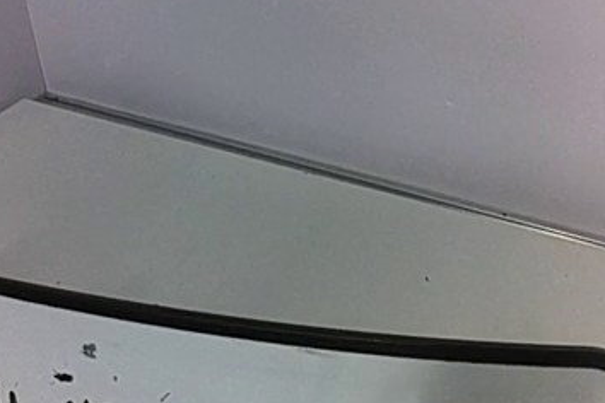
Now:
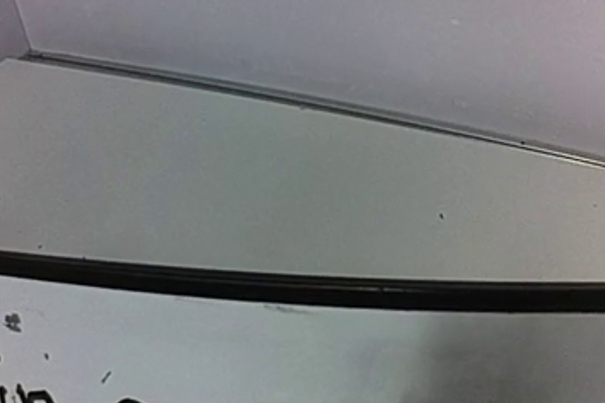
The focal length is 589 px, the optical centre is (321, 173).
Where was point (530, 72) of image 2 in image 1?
[516, 151]
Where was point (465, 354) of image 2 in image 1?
[442, 389]
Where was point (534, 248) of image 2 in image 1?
[509, 312]
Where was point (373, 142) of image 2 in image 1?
[369, 208]
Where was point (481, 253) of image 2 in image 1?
[461, 314]
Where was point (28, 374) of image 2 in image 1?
[96, 392]
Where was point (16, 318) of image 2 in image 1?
[93, 347]
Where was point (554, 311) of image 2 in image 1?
[508, 361]
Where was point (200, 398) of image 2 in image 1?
out of view
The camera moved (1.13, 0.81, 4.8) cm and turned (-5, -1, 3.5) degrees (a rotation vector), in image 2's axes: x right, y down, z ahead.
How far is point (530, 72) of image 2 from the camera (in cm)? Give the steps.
Match in image 1: (516, 151)
Lens distortion: too large to triangulate
Depth by eye ≈ 48.2 cm
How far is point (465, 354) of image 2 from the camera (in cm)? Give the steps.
Match in image 1: (442, 389)
Lens distortion: too large to triangulate
Depth by eye ≈ 12.0 cm
